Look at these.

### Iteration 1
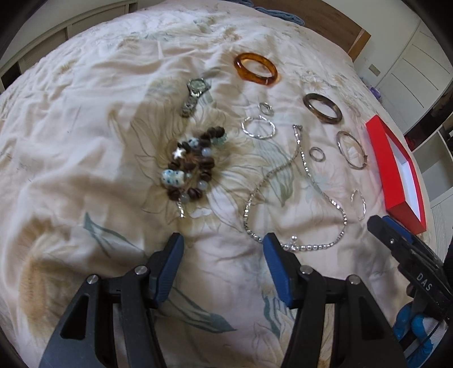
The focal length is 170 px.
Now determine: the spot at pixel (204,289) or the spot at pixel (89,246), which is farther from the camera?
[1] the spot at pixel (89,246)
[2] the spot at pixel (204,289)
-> 2

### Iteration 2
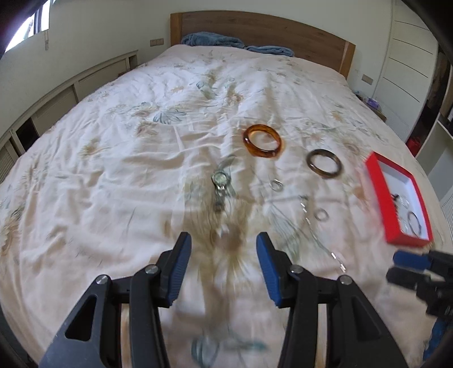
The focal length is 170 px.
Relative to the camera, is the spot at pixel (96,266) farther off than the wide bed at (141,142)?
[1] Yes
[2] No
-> 2

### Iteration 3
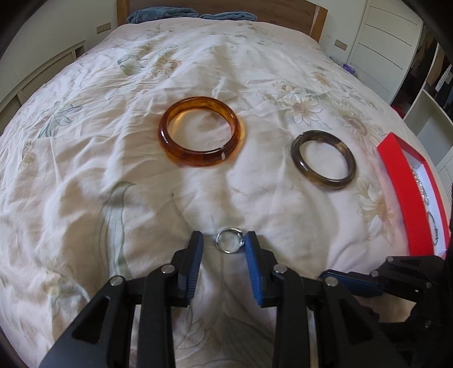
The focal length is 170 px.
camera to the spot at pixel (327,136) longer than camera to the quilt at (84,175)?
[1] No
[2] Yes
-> 2
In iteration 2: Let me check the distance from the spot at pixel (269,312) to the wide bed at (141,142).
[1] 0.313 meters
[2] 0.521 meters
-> 1
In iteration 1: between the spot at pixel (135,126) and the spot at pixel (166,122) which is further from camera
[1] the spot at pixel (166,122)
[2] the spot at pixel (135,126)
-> 1
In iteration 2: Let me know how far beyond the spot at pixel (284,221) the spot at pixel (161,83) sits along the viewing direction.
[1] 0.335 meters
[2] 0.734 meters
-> 1
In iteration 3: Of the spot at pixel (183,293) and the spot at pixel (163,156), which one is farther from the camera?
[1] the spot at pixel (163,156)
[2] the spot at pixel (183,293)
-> 1
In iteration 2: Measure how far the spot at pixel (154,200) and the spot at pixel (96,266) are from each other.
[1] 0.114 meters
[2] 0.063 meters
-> 1
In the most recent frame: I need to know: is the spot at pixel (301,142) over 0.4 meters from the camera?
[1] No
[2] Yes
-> 1
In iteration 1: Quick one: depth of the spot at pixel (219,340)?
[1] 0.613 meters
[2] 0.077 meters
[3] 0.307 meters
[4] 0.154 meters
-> 2
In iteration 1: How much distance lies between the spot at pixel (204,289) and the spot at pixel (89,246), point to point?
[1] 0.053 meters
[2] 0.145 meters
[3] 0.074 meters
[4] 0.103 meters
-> 3
